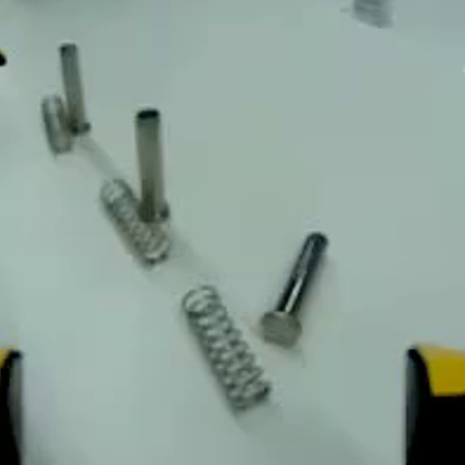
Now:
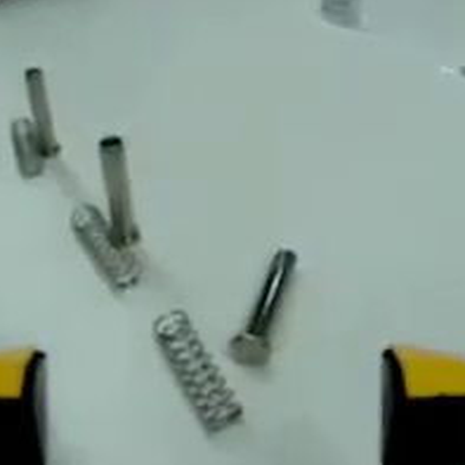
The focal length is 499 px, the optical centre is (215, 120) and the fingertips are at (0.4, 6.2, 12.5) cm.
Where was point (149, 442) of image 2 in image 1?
[173, 420]
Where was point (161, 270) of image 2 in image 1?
[191, 247]
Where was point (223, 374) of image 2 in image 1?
[252, 351]
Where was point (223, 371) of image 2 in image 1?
[252, 349]
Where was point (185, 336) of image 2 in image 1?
[213, 312]
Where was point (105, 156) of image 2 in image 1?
[140, 130]
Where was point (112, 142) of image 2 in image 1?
[148, 115]
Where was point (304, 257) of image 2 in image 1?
[334, 240]
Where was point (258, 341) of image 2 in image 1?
[289, 319]
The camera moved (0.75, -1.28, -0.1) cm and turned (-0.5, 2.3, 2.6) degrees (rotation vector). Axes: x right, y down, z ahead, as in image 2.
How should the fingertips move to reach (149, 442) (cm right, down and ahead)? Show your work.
Match in image 1: (173, 420)
Lens distortion: too large to triangulate
Depth by eye ~ 15.2 cm
Right of the camera ~ -2.4 cm
Down from the camera ~ 11.6 cm
Offset = (right, down, depth) - fingertips = (-2.4, 11.6, 15.2) - (0.4, 6.2, 12.5) = (-2.8, 5.4, 2.7) cm
If I closed now, would that point be between the fingertips? no
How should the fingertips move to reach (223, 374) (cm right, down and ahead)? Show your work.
Match in image 1: (252, 351)
Lens distortion: too large to triangulate
Depth by eye ~ 17.9 cm
Right of the camera ~ 0.3 cm
Down from the camera ~ 10.0 cm
Offset = (right, down, depth) - fingertips = (0.3, 10.0, 17.9) - (0.4, 6.2, 12.5) = (-0.1, 3.8, 5.4) cm
If I closed now, would that point be between the fingertips? no
